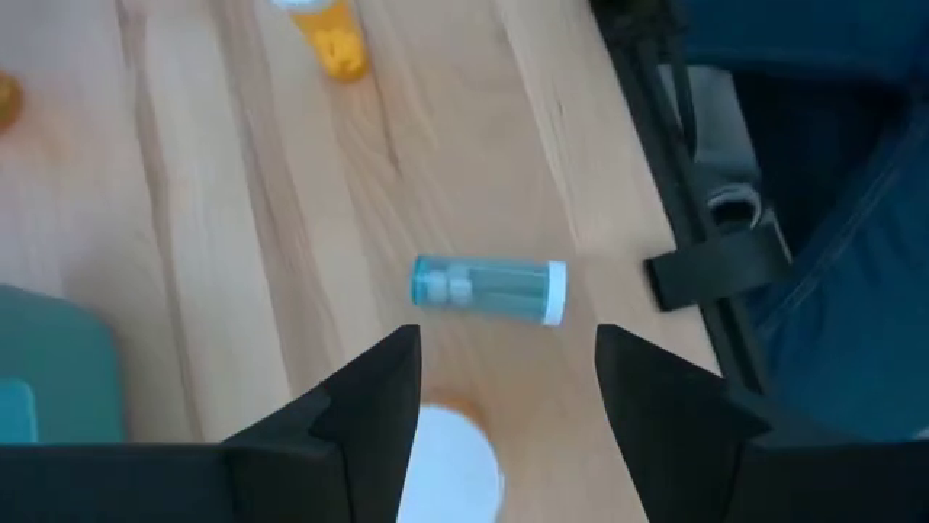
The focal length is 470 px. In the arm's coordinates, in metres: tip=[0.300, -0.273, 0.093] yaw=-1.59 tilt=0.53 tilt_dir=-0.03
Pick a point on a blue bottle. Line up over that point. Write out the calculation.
Blue bottle: pixel (508, 288)
Going straight down, the gripper lands at: (490, 350)
Error right in the picture ≈ 0.007 m
Error up in the picture ≈ 0.024 m
Picture right, in the arm's axes = (cos(yaw), sin(yaw)) = (cos(-1.59), sin(-1.59)) = (-0.019, -1.000)
Picture up, in the arm's axes = (-sin(yaw), cos(yaw)) = (1.000, -0.019)
Move = error right · picture right + error up · picture up = 0.007 · (-0.019, -1.000) + 0.024 · (1.000, -0.019) = (0.024, -0.007) m
Target = tip + move = (0.300, -0.273) + (0.024, -0.007) = (0.324, -0.280) m
Distance to move = √(0.024² + (-0.007)²) = 0.025 m
Already lined up (within 0.02 m)? 0.025 ≥ 0.02, so no
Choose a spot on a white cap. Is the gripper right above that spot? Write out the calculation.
White cap: pixel (556, 298)
Going straight down, the gripper lands at: (490, 350)
Error right in the picture ≈ 0.025 m
Error up in the picture ≈ 0.019 m
Picture right, in the arm's axes = (cos(yaw), sin(yaw)) = (cos(-1.59), sin(-1.59)) = (-0.019, -1.000)
Picture up, in the arm's axes = (-sin(yaw), cos(yaw)) = (1.000, -0.019)
Move = error right · picture right + error up · picture up = 0.025 · (-0.019, -1.000) + 0.019 · (1.000, -0.019) = (0.019, -0.025) m
Target = tip + move = (0.300, -0.273) + (0.019, -0.025) = (0.319, -0.298) m
Distance to move = √(0.019² + (-0.025)²) = 0.031 m
Lined up (within 0.02 m)? 0.031 ≥ 0.02, so no
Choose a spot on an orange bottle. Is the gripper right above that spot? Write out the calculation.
Orange bottle: pixel (343, 55)
Going straight down, the gripper lands at: (490, 350)
Error right in the picture ≈ -0.067 m
Error up in the picture ≈ 0.131 m
Picture right, in the arm's axes = (cos(yaw), sin(yaw)) = (cos(-1.59), sin(-1.59)) = (-0.019, -1.000)
Picture up, in the arm's axes = (-sin(yaw), cos(yaw)) = (1.000, -0.019)
Move = error right · picture right + error up · picture up = -0.067 · (-0.019, -1.000) + 0.131 · (1.000, -0.019) = (0.132, 0.065) m
Target = tip + move = (0.300, -0.273) + (0.132, 0.065) = (0.432, -0.208) m
Distance to move = √(0.132² + 0.065²) = 0.147 m
Lined up (within 0.02 m)? 0.147 ≥ 0.02, so no
